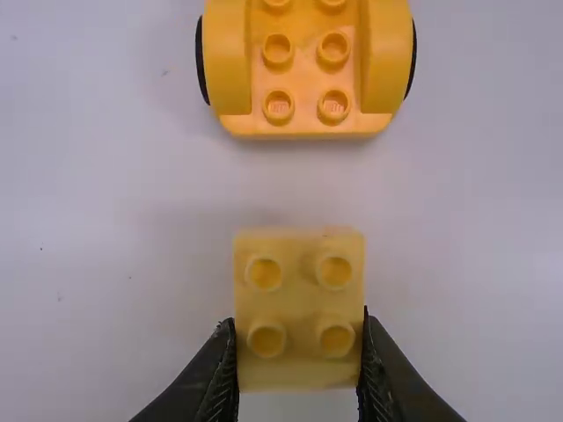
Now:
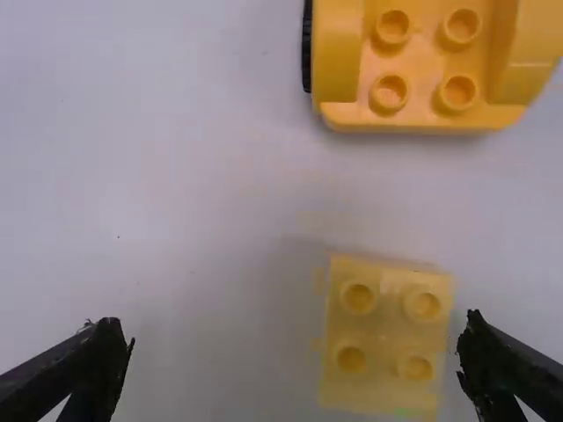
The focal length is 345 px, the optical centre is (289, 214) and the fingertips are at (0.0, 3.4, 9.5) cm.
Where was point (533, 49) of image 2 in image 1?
[387, 69]
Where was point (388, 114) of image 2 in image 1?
[280, 124]
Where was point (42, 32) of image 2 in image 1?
out of view
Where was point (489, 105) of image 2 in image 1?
[363, 113]
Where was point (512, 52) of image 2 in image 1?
[371, 71]
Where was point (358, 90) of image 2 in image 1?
[252, 103]
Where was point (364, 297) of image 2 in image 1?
[272, 271]
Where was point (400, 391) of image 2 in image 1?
[320, 365]
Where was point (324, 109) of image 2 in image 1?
[222, 121]
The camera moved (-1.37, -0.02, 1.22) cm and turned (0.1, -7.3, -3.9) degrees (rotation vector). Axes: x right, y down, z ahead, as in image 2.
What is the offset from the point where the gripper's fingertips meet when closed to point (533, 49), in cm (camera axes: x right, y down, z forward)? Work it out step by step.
Same point in image 1: (387, 69)
Lens distortion: small
Without the rotation = (387, 69) rotated by (-0.1, 7.3, 3.9) degrees = (447, 72)
Disparity in x = 447 - 533 = -86 px
Pixels from centre = 447 - 289 = 158 px
Depth = (focal length * move right - pixels from centre * move ahead) / disparity = (345 * (-1.37) - 158 * 1.22) / (-86) = (-472.65 - 192.76) / (-86) = -665.41 / (-86) = 7.7 cm
Right of the camera = (x - centre x) * depth / focal length = (533 - 289) * 7.7 / 345 = 5.4 cm
Down from the camera = (y - centre y) * depth / focal length = (49 - 214) * 7.7 / 345 = -3.7 cm
From the fingertips = (right, down, depth) - fingertips = (5.4, -3.7, 7.7) - (0.0, 3.4, 9.5) = (5.4, -7.1, -1.8) cm
Between the fingers? no
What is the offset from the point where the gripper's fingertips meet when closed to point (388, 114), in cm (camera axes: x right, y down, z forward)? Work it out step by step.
Same point in image 1: (280, 124)
Lens distortion: small
Without the rotation = (280, 124) rotated by (-0.1, 7.3, 3.9) degrees = (330, 125)
Disparity in x = 330 - 388 = -58 px
Pixels from centre = 330 - 289 = 41 px
Depth = (focal length * move right - pixels from centre * move ahead) / disparity = (345 * (-1.37) - 41 * 1.22) / (-58) = (-472.65 - 50.02) / (-58) = -522.67 / (-58) = 9.0 cm
Right of the camera = (x - centre x) * depth / focal length = (388 - 289) * 9.0 / 345 = 2.6 cm
Down from the camera = (y - centre y) * depth / focal length = (114 - 214) * 9.0 / 345 = -2.6 cm
From the fingertips = (right, down, depth) - fingertips = (2.6, -2.6, 9.0) - (0.0, 3.4, 9.5) = (2.6, -6.0, -0.5) cm
Between the fingers? no
